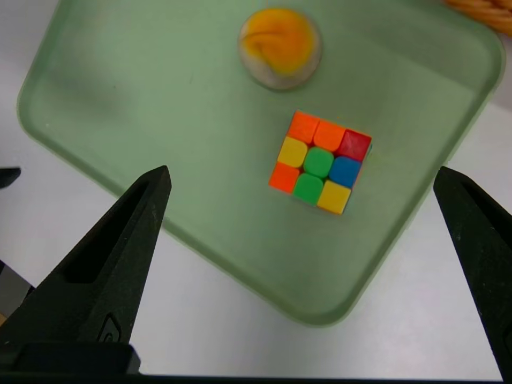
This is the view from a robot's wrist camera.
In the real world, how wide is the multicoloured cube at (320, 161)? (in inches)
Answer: Around 2.1 in
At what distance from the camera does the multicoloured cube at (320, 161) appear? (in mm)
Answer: Around 235 mm
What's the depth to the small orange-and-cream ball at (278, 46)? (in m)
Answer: Around 0.255 m
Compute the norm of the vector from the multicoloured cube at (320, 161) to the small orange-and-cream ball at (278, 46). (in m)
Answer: Around 0.093 m
